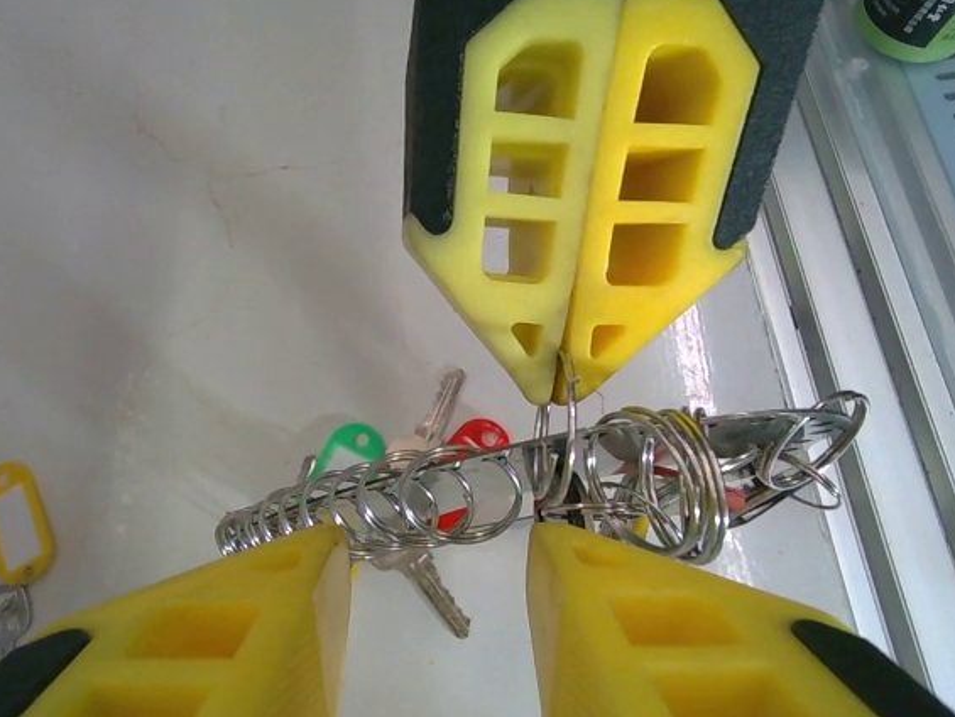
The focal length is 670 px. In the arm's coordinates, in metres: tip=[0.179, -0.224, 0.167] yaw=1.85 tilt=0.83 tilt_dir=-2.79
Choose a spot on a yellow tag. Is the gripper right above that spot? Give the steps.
Yellow tag: pixel (2, 492)
Spot straight below the gripper: (476, 569)
Offset right in the image ≈ -0.183 m
Offset up in the image ≈ 0.030 m
Image right, in the arm's axes = (cos(yaw), sin(yaw)) = (cos(1.85), sin(1.85)) = (-0.276, 0.961)
Image up, in the arm's axes = (-sin(yaw), cos(yaw)) = (-0.961, -0.276)
Move = offset right · image right + offset up · image up = -0.183 · (-0.276, 0.961) + 0.030 · (-0.961, -0.276) = (0.022, -0.184) m
Goal = tip + move = (0.179, -0.224) + (0.022, -0.184) = (0.201, -0.408) m
Length of the move = √(0.022² + (-0.184)²) = 0.185 m
Lined up (within 0.02 m)? 0.185 ≥ 0.02, so no
